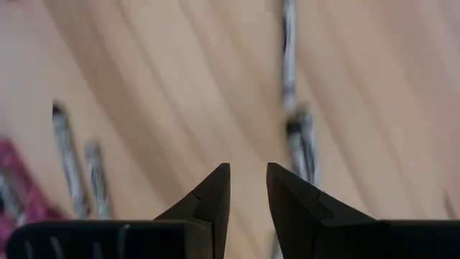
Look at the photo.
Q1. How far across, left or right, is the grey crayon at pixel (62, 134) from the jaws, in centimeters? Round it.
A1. left: 14

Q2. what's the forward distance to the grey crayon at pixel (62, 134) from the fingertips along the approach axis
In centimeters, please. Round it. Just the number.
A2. 8

